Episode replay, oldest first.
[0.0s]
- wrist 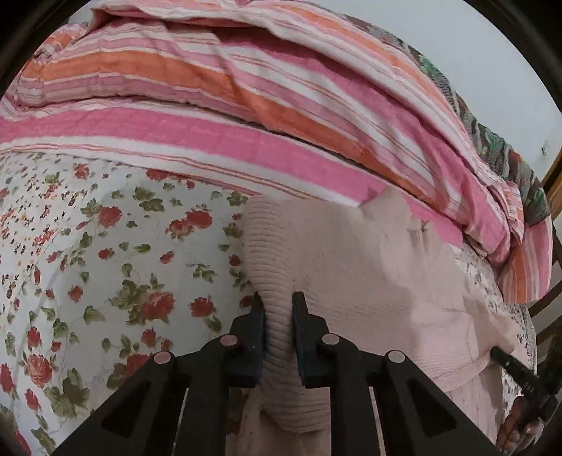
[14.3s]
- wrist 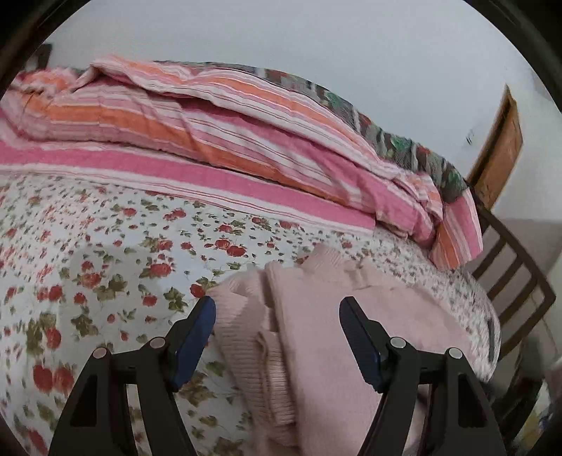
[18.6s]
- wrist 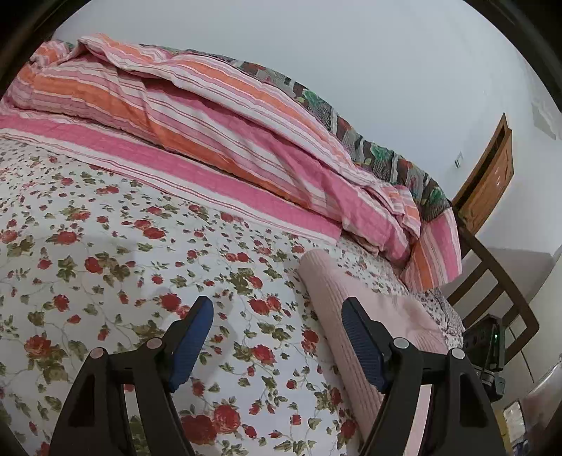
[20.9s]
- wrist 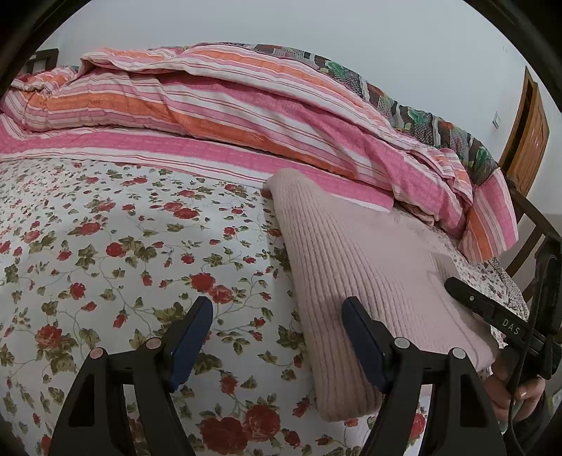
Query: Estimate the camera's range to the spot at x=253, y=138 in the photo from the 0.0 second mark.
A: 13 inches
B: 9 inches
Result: B
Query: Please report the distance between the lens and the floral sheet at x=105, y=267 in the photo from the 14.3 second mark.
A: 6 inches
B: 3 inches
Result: A
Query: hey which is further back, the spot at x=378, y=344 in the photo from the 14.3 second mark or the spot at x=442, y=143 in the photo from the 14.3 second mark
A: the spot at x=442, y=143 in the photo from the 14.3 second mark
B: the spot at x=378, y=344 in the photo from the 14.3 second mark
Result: A
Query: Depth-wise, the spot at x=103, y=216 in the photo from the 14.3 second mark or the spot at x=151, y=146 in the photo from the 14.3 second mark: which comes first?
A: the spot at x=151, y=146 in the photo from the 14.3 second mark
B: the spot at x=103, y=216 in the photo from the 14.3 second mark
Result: B
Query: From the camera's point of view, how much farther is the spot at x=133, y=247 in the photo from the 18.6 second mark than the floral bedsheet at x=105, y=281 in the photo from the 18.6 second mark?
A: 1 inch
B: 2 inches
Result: B
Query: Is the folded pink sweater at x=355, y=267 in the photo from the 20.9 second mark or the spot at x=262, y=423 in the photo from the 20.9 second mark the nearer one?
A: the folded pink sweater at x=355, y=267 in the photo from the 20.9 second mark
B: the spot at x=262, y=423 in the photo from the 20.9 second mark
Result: B
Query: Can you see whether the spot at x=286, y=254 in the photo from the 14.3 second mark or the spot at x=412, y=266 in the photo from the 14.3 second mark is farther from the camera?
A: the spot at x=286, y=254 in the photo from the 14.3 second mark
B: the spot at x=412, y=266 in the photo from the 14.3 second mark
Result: B
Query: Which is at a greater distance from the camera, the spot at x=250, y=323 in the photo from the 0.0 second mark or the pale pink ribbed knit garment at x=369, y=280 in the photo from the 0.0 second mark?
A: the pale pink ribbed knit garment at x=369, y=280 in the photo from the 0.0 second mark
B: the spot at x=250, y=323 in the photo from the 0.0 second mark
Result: A
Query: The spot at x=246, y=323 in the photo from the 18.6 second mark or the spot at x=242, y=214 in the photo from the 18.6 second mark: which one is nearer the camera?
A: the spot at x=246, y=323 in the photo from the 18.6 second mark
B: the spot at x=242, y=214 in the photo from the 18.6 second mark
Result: A
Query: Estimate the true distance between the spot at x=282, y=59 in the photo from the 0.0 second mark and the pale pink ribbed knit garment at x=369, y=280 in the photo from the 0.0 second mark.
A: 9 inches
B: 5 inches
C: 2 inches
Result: A
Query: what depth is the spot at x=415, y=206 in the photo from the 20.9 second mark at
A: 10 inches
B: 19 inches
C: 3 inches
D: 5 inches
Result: B
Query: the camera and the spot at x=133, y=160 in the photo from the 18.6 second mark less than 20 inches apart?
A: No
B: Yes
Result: B
